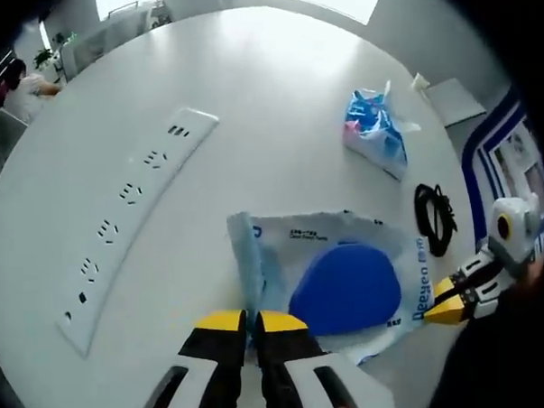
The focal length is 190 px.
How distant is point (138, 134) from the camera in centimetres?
19.9

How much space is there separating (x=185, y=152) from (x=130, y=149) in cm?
8.4

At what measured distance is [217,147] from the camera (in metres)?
0.20

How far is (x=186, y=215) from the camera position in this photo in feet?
0.56

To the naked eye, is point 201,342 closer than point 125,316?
Yes

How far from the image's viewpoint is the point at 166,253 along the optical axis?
15.5 centimetres

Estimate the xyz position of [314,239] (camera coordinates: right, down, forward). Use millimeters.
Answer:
(35, 28, 151)

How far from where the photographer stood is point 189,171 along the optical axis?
188mm

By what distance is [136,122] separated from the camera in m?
0.21

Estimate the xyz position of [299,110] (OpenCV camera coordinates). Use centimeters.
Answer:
(4.0, -13.1, 24.4)

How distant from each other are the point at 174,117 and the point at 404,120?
29.9 cm

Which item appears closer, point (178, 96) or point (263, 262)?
point (263, 262)

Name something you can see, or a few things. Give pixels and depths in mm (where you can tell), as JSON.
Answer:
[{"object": "long white power strip", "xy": [133, 208], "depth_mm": 165}, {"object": "white round table", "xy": [278, 72], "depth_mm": 281}, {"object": "blue tissue pack", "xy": [374, 126], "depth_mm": 208}, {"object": "coiled black cable", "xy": [434, 217]}]

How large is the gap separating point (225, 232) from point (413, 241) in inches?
7.80

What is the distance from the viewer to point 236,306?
148 mm

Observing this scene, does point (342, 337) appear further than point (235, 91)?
No

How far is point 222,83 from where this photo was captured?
0.25 meters

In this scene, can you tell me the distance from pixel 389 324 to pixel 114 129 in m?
0.43
